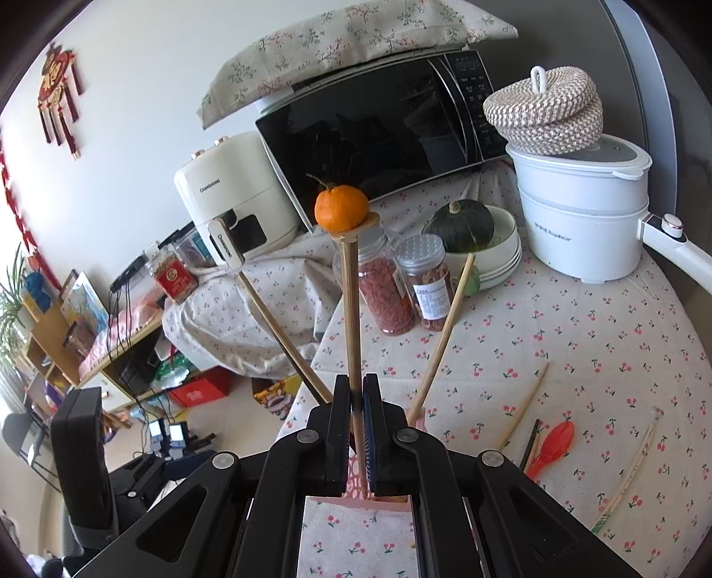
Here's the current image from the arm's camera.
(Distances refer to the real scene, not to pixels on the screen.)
Question: Work out how far the spot at (245, 153) is from the spot at (414, 109). Write numbers in words.
Answer: thirty-five centimetres

Question: The spot at (305, 91) nearer to the lens than the spot at (245, 153)?
Answer: yes

Question: Estimate how far from the lens the spot at (414, 109) is. Write numbers in words.
Answer: thirty-nine centimetres

Question: How far into the scene is the spot at (400, 165), counting from the camera? Write numbers in words.
Answer: forty-six centimetres

Question: nearer the camera? the spot at (542, 486) or the spot at (196, 379)
Answer: the spot at (542, 486)

Question: Say the depth of the spot at (478, 171). Write numbers in words.
Answer: fifty-one centimetres

